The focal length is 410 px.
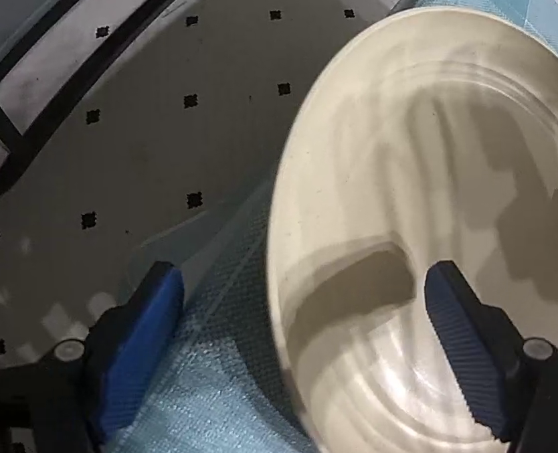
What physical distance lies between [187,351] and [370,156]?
0.084 metres

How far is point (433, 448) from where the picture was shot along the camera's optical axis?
0.119 meters

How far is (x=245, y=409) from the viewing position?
0.368 feet

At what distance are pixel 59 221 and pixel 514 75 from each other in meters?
0.543

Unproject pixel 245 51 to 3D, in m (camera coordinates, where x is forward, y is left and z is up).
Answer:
(0.622, 0.058, 0.282)

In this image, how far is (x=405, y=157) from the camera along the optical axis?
138 millimetres

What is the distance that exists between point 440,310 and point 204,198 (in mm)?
488

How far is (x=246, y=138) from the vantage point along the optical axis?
59.8 cm

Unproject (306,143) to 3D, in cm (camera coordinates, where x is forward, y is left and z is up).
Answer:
(11.3, -0.8, 2.3)

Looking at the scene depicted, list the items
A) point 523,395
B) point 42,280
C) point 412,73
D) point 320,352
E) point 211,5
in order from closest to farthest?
point 523,395, point 320,352, point 412,73, point 42,280, point 211,5

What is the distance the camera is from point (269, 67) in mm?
630

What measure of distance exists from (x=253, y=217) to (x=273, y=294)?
0.122 ft

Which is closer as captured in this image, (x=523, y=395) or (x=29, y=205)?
(x=523, y=395)

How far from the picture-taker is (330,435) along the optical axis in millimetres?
104

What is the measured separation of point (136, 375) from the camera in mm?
87

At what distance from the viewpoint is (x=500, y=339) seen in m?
0.078

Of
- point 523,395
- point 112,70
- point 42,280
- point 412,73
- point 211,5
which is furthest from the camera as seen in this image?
point 211,5

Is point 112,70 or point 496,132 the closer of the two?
point 496,132

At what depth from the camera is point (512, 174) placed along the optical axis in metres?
0.152

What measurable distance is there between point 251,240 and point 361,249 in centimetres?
3.4

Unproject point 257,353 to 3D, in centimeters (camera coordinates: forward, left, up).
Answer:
(11.6, 0.7, -3.7)

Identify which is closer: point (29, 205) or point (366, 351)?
point (366, 351)

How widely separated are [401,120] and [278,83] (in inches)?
20.82
